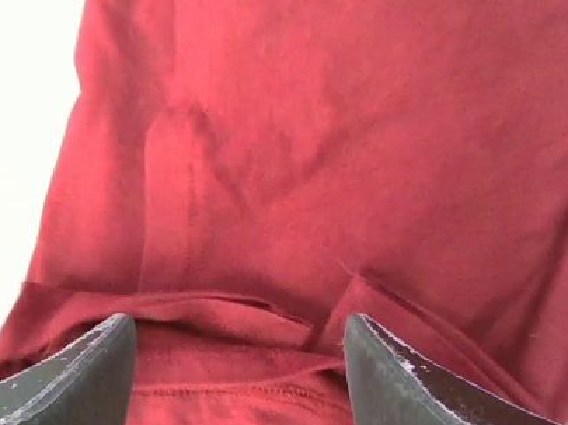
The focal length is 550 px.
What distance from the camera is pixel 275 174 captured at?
0.22m

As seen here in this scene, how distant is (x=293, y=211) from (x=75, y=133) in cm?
11.9

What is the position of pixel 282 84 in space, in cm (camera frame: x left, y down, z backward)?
(0.1, -5.0, -22.2)

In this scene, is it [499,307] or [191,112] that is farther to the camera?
[191,112]

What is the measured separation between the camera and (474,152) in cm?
19.5

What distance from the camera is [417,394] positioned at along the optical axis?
0.09 meters

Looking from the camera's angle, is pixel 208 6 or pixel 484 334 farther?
pixel 208 6

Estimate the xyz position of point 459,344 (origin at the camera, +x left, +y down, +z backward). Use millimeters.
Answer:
(-62, 46, -194)

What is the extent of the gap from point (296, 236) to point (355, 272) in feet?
0.09

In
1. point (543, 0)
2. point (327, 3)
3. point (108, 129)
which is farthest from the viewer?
point (108, 129)

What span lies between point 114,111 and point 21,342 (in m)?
0.12

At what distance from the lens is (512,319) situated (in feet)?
0.62

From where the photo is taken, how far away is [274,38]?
223 mm

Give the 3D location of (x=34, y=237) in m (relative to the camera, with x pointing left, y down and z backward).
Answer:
(0.128, 0.013, -0.275)

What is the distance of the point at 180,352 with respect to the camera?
0.23 m

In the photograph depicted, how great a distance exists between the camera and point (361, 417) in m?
0.13

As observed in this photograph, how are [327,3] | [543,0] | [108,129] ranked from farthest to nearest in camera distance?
[108,129] → [327,3] → [543,0]

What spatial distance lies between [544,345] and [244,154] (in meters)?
0.13

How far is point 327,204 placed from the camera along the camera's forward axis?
215 millimetres

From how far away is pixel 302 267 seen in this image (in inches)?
8.61

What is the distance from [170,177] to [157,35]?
6.2 centimetres

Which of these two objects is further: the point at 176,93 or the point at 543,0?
the point at 176,93

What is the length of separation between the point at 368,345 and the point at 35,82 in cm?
22.8
